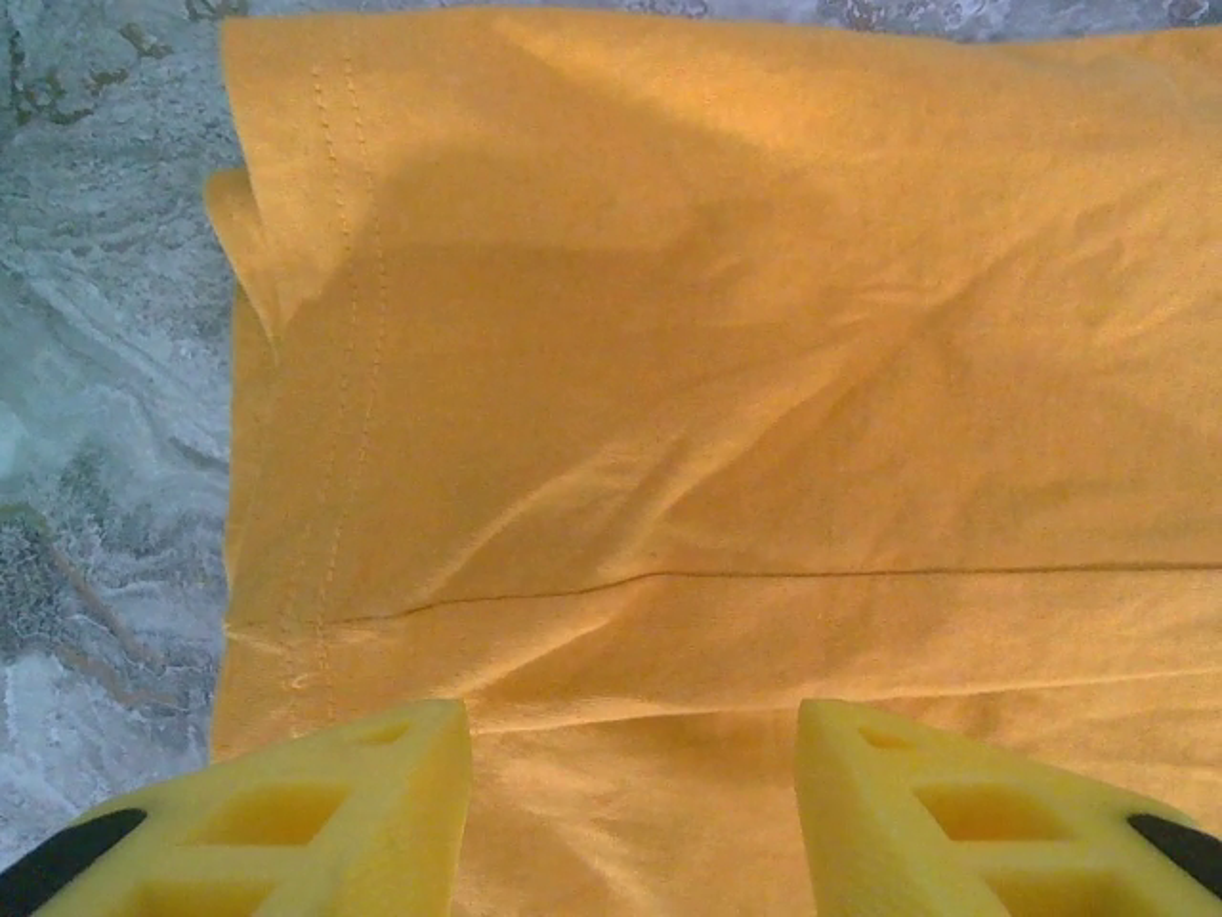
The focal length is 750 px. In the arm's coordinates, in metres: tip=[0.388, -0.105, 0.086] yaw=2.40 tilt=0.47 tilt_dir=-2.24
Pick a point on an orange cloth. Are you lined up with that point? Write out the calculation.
Orange cloth: at (707, 377)
Where the gripper would land: (640, 650)
Error right in the picture ≈ 0.014 m
Error up in the picture ≈ 0.053 m
Picture right, in the arm's axes = (cos(yaw), sin(yaw)) = (cos(2.40), sin(2.40)) = (-0.737, 0.675)
Picture up, in the arm's axes = (-sin(yaw), cos(yaw)) = (-0.675, -0.737)
Move = error right × picture right + error up × picture up = 0.014 × (-0.737, 0.675) + 0.053 × (-0.675, -0.737) = (-0.046, -0.030) m
Goal = tip + move = (0.388, -0.105) + (-0.046, -0.030) = (0.342, -0.135) m
Length of the move = √((-0.046)² + (-0.030)²) = 0.055 m
Lined up (within 0.02 m)? 0.055 ≥ 0.02, so no
